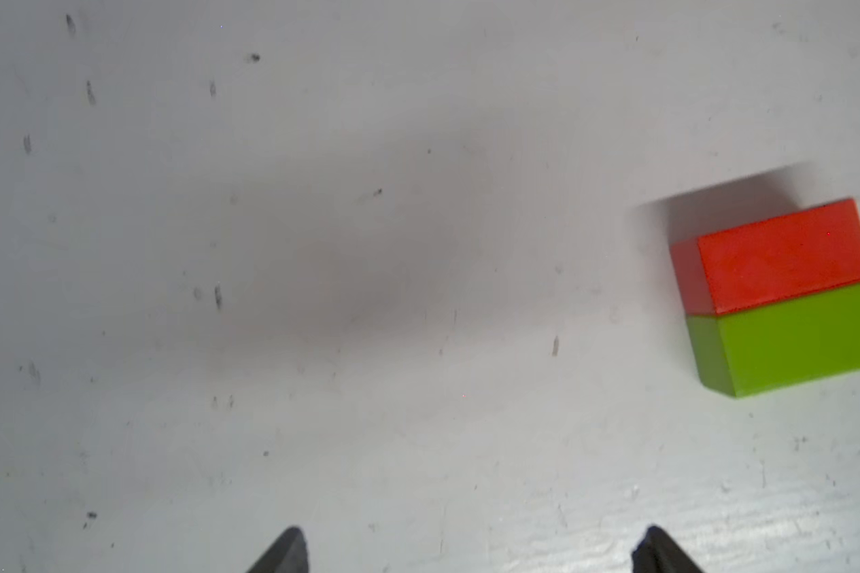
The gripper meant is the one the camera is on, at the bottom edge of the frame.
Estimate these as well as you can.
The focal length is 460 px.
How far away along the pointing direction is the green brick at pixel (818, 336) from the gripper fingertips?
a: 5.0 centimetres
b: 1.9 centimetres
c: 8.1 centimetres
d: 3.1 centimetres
c
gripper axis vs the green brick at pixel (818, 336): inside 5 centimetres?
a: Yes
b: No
b
